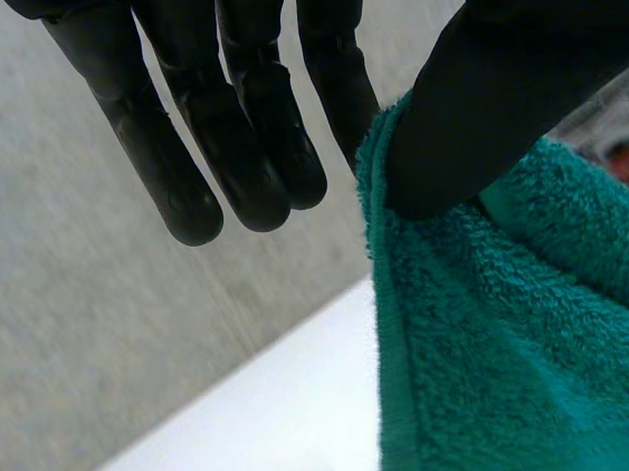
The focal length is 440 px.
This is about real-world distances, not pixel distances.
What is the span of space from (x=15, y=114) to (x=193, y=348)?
1.357ft

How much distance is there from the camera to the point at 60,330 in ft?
1.968

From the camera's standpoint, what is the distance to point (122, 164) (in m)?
0.638

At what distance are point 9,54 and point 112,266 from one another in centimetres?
31.6

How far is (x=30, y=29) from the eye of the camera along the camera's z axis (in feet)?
1.935

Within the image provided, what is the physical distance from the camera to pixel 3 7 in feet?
1.892

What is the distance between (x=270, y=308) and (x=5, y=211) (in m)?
0.404

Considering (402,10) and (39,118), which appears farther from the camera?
(402,10)

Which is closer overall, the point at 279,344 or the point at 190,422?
the point at 190,422

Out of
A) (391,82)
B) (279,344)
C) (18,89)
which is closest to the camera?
(18,89)

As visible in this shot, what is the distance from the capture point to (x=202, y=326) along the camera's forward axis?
68.4cm

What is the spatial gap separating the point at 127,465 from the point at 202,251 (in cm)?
31.1

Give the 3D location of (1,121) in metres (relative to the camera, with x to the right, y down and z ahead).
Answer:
(-0.416, -0.153, 0.574)

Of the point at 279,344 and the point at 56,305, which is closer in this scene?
the point at 56,305

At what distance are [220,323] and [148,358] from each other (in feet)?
0.386

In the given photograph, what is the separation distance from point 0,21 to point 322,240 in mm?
562

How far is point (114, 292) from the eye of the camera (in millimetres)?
630

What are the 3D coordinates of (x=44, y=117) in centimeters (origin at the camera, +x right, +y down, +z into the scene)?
(-37.2, -16.3, 59.5)

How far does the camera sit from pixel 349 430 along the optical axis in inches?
16.53

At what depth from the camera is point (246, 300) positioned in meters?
0.716

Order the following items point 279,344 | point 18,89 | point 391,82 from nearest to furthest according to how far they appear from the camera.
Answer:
point 18,89 < point 279,344 < point 391,82

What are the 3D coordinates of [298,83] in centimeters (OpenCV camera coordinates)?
(-2.8, -26.8, 76.6)

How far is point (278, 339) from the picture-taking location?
2.407 ft
